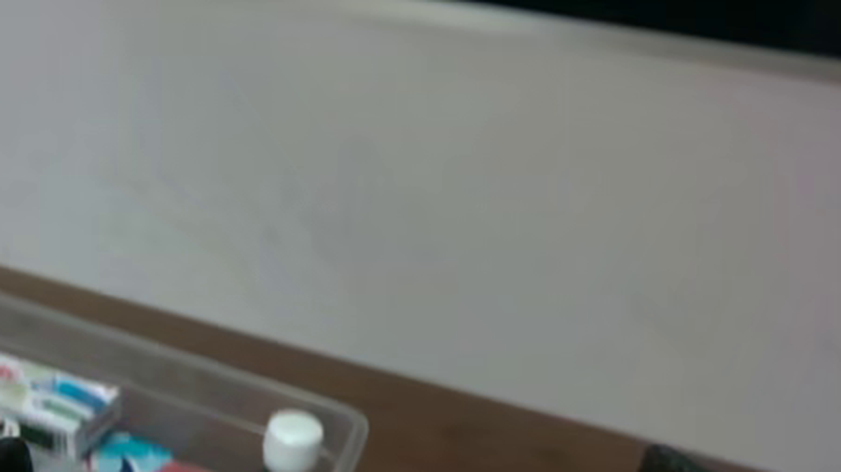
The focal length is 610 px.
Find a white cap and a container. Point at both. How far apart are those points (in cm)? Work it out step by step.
White cap: pixel (293, 437), depth ≈ 30.4 cm
Container: pixel (198, 405), depth ≈ 39.9 cm
Difference across the image ≈ 6.9 cm
Depth difference = 39.9 - 30.4 = 9.5 cm
Total distance = sqrt(difference across the image^2 + depth difference^2) = sqrt(6.9^2 + 9.5^2) = 11.7 cm
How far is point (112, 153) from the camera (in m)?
0.665
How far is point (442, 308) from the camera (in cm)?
61.5
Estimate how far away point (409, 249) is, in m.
0.608
